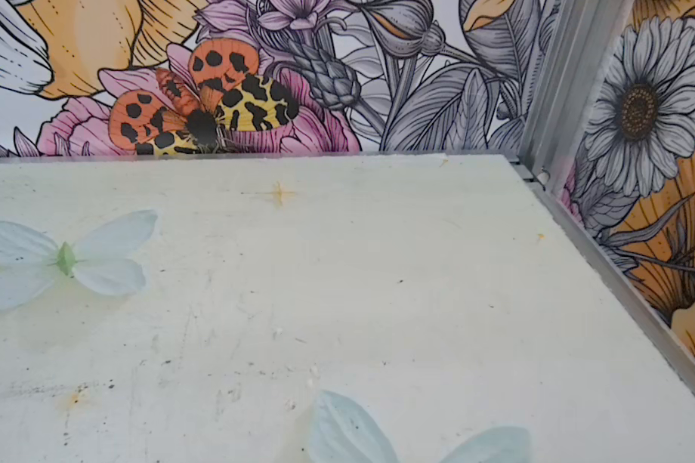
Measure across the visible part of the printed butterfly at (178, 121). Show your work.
Actual span ≈ 12.4 cm
Opposite edges: (130, 151), (258, 74)
Apparent span = √((258 - 130)² + (151 - 74)²) = 149 px
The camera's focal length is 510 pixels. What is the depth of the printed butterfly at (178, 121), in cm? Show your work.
Distance from the camera = focal length · actual span / apparent span = 510 · 12.4 / 149 = 42.4 cm
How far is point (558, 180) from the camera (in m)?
0.48
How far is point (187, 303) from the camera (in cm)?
28.4
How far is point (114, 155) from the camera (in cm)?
42.6
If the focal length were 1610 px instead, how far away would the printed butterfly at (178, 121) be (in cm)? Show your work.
Distance from the camera = focal length · actual span / apparent span = 1610 · 12.4 / 149 = 134.0 cm
